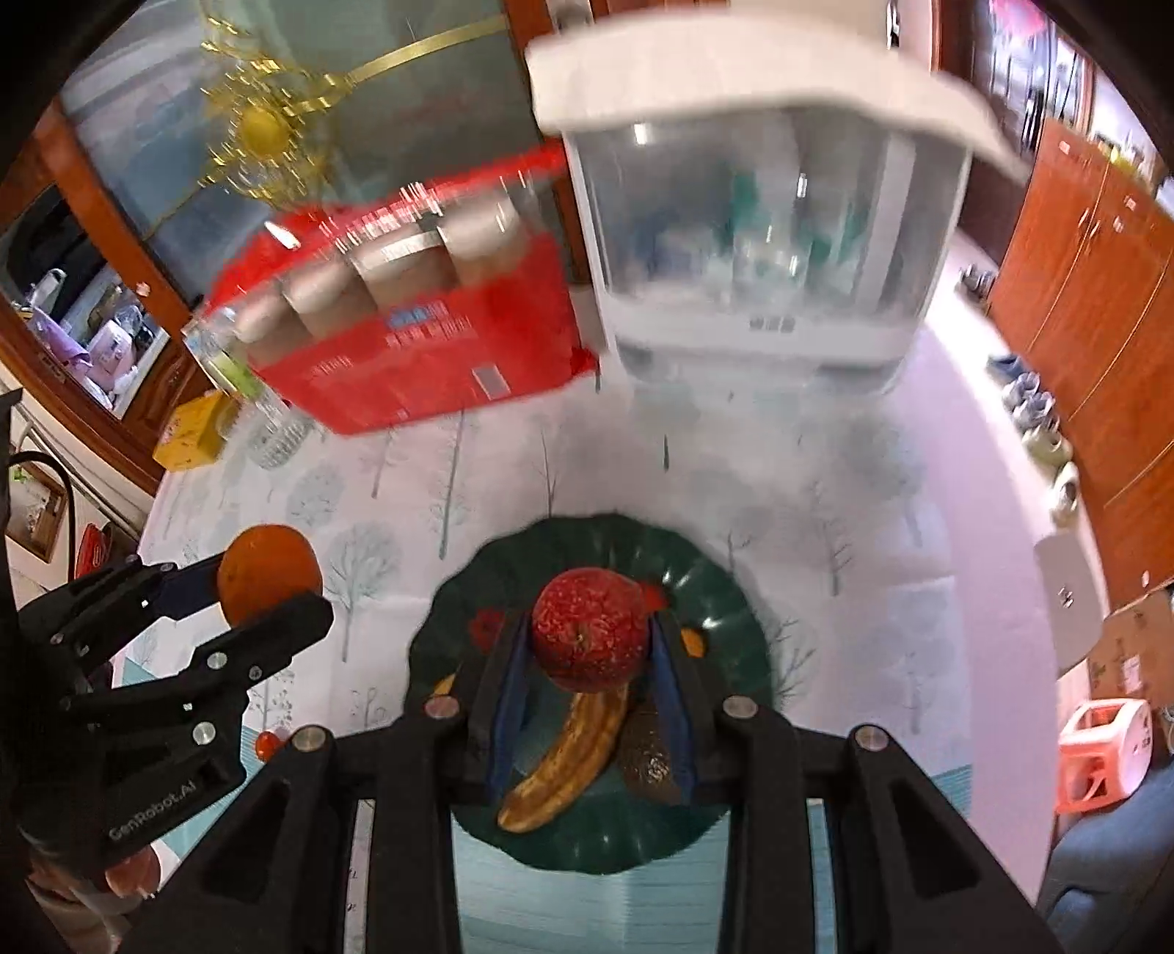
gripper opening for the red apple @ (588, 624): 0.03 m
